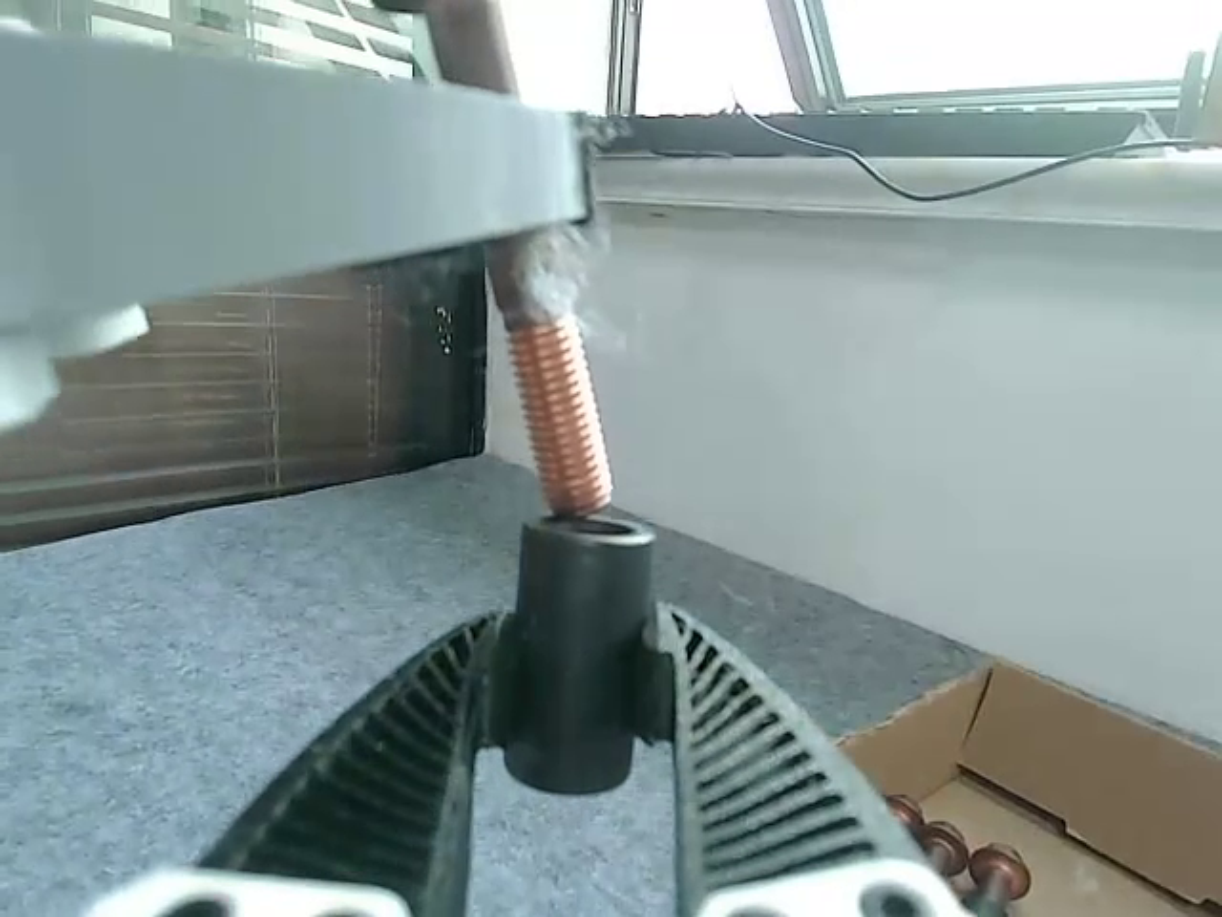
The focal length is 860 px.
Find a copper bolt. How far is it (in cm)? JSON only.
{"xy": [999, 870], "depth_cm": 30.6}
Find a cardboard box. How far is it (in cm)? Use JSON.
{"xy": [1104, 801], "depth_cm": 33.8}
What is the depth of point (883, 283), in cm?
51.9
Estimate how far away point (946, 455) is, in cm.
50.7
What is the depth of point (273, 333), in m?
0.679
